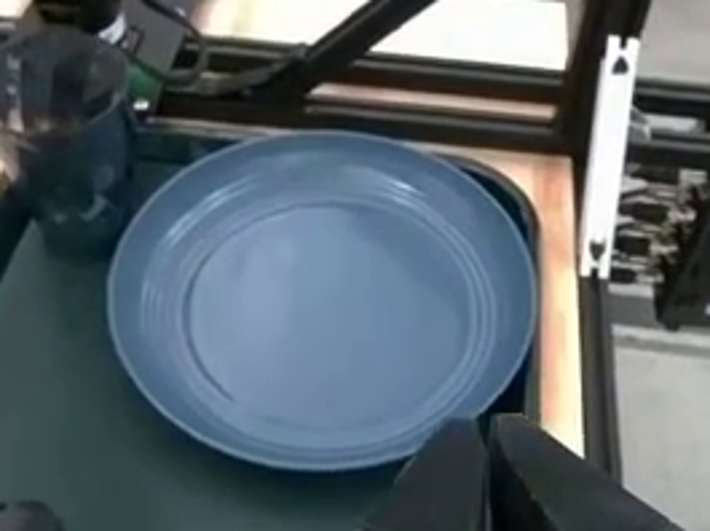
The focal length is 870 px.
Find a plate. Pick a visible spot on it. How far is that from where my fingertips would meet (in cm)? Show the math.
Where the fingertips would meet: pixel (482, 454), depth ≈ 11.0 cm
Plate: pixel (325, 277), depth ≈ 55.9 cm
Forward = object depth - fingertip depth = 55.9 - 11.0 = 44.9 cm
Right of the fingertips ≈ -5.9 cm
Down from the fingertips ≈ -3.5 cm
Straight-line distance = sqrt(forward^2 + right^2 + down^2) = sqrt(44.9^2 + (-5.9)^2 + (-3.5)^2) = 45.4 cm
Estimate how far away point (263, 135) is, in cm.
58.9
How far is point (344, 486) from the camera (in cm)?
48.0
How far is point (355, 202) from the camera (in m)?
0.587
